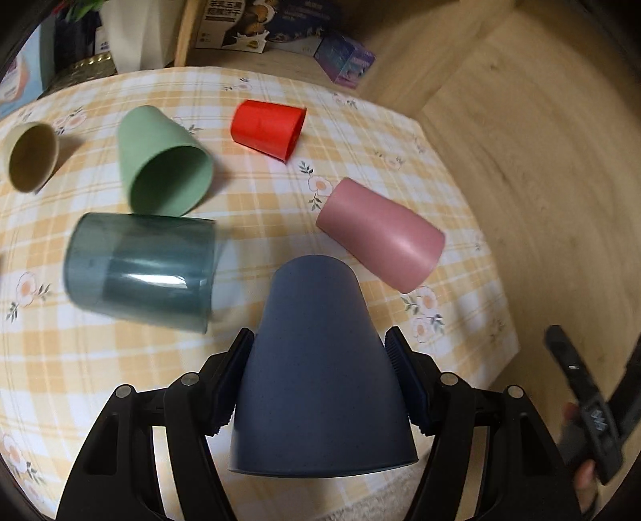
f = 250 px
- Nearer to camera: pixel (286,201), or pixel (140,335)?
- Pixel (140,335)
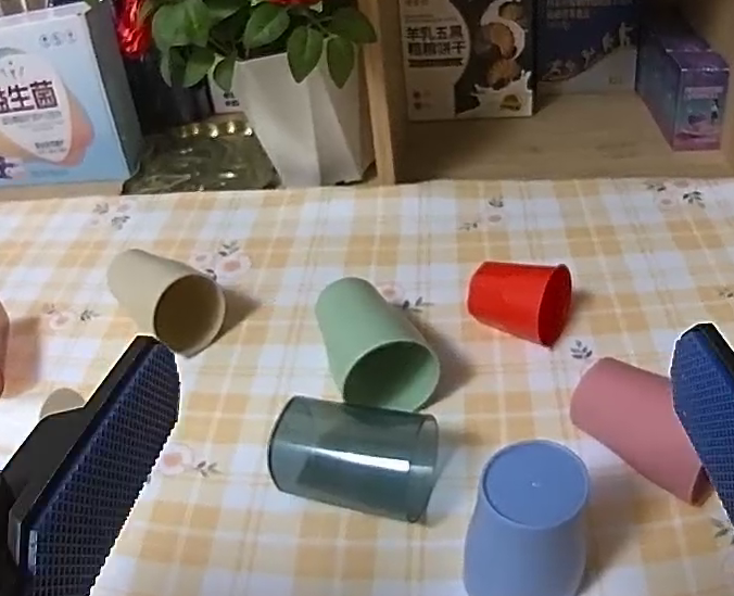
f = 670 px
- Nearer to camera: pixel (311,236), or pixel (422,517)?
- Pixel (422,517)
